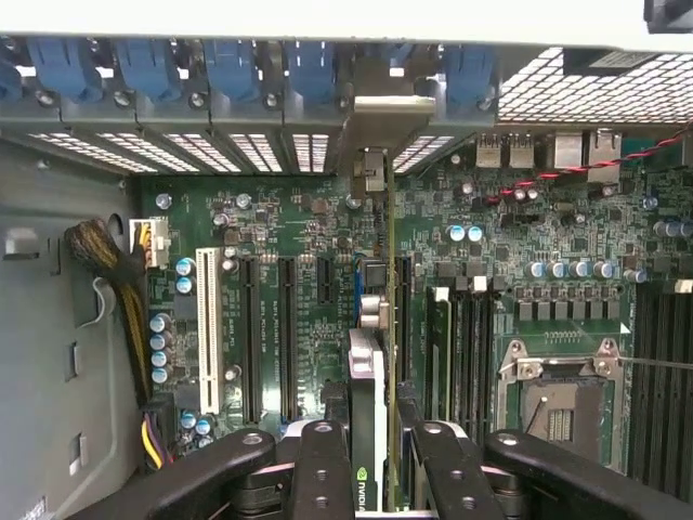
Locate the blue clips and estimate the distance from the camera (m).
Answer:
(312,65), 0.106 m

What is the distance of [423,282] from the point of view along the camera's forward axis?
0.236 metres

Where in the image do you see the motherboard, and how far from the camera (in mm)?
(292, 217), 229 mm

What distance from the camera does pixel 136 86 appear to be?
106mm

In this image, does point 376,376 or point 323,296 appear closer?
point 376,376

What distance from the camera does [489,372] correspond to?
9.36 inches

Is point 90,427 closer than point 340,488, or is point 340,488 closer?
point 340,488

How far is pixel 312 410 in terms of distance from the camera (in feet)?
0.770

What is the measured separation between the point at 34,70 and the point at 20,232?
0.055 meters

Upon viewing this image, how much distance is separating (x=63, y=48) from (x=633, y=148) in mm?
262

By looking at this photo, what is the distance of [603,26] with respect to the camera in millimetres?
82

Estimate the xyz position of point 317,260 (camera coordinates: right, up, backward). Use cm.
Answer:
(-1.4, 0.2, -22.3)

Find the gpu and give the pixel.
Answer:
(369,381)

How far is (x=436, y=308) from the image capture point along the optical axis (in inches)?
8.72

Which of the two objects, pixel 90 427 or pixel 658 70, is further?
pixel 90 427

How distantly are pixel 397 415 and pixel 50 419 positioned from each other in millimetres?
128

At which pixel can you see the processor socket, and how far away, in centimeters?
[563,403], 24.4 centimeters

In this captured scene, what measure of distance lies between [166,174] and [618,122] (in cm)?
22.5

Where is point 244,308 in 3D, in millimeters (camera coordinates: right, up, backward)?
(-54, -23, -228)

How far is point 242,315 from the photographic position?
9.02 inches

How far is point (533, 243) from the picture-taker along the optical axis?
0.785 ft
